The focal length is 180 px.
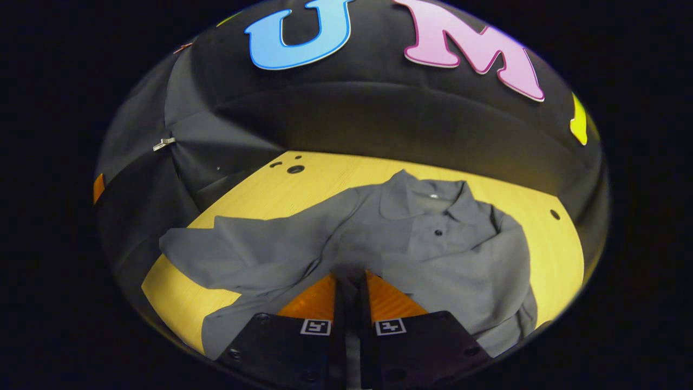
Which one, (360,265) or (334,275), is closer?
(334,275)

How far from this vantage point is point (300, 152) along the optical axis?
2.000 ft

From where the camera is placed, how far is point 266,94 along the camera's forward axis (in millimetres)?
384

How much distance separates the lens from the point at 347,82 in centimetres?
32.0

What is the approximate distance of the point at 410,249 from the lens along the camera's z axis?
0.253 meters

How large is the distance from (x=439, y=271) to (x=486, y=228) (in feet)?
0.506

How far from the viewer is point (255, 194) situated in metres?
0.414

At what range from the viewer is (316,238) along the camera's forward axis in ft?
0.876

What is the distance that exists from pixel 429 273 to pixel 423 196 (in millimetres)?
204

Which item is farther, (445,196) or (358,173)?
(358,173)

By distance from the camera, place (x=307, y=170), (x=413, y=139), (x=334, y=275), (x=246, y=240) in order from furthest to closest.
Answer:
(x=307, y=170), (x=413, y=139), (x=246, y=240), (x=334, y=275)

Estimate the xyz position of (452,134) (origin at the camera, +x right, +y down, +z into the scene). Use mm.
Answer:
(267, -188, 355)

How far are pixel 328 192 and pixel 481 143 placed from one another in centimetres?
42.8

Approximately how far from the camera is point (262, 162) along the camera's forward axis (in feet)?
2.061

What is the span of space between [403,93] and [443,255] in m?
0.383

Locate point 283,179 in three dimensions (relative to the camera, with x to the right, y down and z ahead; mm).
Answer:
(-181, -66, 466)

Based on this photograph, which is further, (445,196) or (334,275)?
(445,196)

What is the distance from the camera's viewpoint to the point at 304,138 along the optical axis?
534mm

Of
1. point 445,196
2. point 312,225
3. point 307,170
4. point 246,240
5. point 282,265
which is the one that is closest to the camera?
point 282,265

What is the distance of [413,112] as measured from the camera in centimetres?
34.8

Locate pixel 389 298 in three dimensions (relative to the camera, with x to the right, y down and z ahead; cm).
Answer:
(2.6, 6.9, 9.0)

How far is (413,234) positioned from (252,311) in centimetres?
27.7

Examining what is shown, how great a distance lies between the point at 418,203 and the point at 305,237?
23.2 cm
